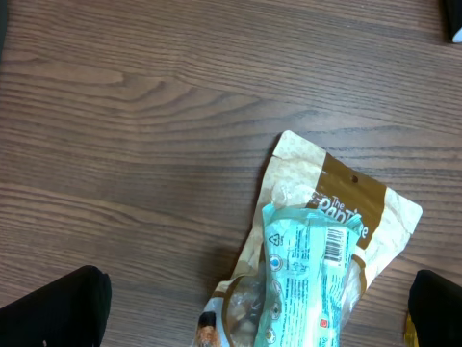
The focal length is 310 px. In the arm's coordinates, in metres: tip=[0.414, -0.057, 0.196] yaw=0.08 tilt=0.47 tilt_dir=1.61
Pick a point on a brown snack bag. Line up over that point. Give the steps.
Brown snack bag: pixel (309, 181)
Going straight down, the gripper lands at: (249, 213)
Offset right in the picture: about 0.050 m
Offset up in the picture: about 0.031 m
Picture right, in the arm's axes = (cos(yaw), sin(yaw)) = (cos(0.08), sin(0.08)) = (0.997, 0.080)
Picture up, in the arm's axes = (-sin(yaw), cos(yaw)) = (-0.080, 0.997)
Move = offset right * picture right + offset up * picture up = 0.050 * (0.997, 0.080) + 0.031 * (-0.080, 0.997) = (0.047, 0.035) m
Target = tip + move = (0.414, -0.057) + (0.047, 0.035) = (0.461, -0.022) m
Distance to move = sqrt(0.047^2 + 0.035^2) = 0.059 m
Lined up before the move (within 0.02 m)? 0.059 >= 0.02, so no
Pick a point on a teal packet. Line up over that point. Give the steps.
Teal packet: pixel (309, 241)
Going straight down, the gripper lands at: (249, 213)
Offset right in the picture: about 0.046 m
Offset up in the picture: about -0.015 m
Picture right, in the arm's axes = (cos(yaw), sin(yaw)) = (cos(0.08), sin(0.08)) = (0.997, 0.080)
Picture up, in the arm's axes = (-sin(yaw), cos(yaw)) = (-0.080, 0.997)
Move = offset right * picture right + offset up * picture up = 0.046 * (0.997, 0.080) + (-0.015) * (-0.080, 0.997) = (0.047, -0.011) m
Target = tip + move = (0.414, -0.057) + (0.047, -0.011) = (0.461, -0.068) m
Distance to move = sqrt(0.047^2 + (-0.011)^2) = 0.048 m
Lined up before the move (within 0.02 m)? 0.048 >= 0.02, so no
